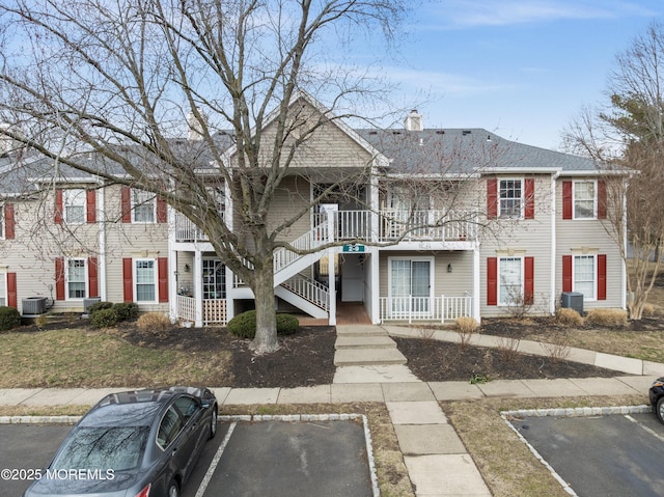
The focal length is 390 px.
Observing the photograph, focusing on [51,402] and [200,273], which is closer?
[51,402]

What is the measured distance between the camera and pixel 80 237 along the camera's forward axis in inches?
634

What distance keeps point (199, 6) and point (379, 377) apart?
968cm

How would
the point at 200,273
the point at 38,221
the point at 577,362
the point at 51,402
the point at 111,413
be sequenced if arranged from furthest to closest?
the point at 200,273 → the point at 577,362 → the point at 51,402 → the point at 38,221 → the point at 111,413

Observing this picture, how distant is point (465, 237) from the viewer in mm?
14414

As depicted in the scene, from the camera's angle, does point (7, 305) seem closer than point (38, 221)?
No

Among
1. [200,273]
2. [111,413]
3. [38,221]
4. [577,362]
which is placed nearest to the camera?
[111,413]

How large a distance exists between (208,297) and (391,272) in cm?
771

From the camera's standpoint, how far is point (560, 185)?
15867mm

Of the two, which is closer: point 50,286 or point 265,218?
point 265,218

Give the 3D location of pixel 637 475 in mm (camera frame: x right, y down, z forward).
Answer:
(4387, 3262, 5562)

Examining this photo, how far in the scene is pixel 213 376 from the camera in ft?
31.0

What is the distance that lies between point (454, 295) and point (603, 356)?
565cm

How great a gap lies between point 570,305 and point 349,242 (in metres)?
10.8

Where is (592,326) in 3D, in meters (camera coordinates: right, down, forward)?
(9.43, 2.81, 14.00)

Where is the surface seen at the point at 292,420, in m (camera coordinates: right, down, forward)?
(-0.76, 3.27, 7.35)

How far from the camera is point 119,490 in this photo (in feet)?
13.3

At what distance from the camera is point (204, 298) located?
53.2ft

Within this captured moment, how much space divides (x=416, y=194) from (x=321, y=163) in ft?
16.0

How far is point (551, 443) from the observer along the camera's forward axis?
21.2 ft

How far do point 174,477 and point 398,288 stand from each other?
464 inches

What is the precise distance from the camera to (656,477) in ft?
18.0

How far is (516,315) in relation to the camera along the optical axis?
600 inches
